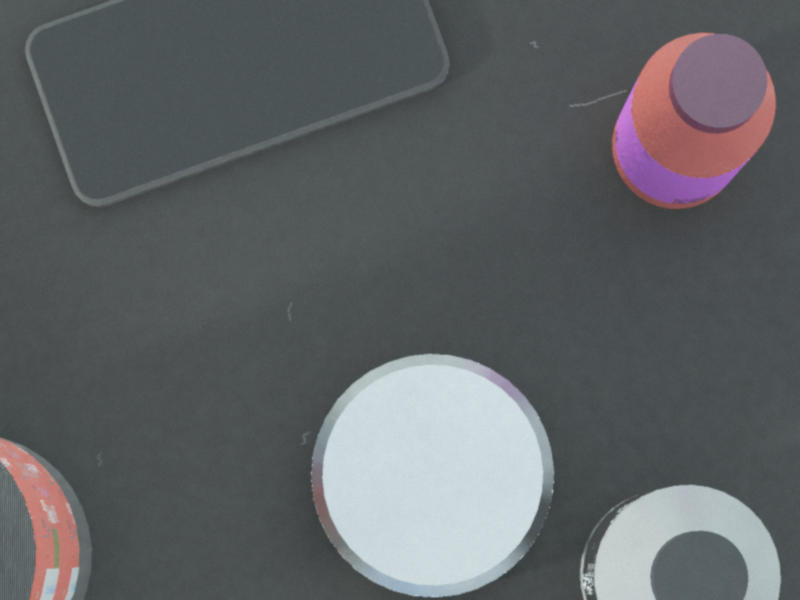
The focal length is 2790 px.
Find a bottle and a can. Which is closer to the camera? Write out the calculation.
Bottle: pixel (693, 119), depth ≈ 87.9 cm
Can: pixel (432, 475), depth ≈ 97.5 cm
Depths: 87.9 < 97.5
Answer: bottle
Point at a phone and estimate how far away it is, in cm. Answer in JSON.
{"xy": [218, 80], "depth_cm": 101.4}
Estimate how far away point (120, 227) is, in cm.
101.8
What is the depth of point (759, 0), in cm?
102.5
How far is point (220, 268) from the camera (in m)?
1.016
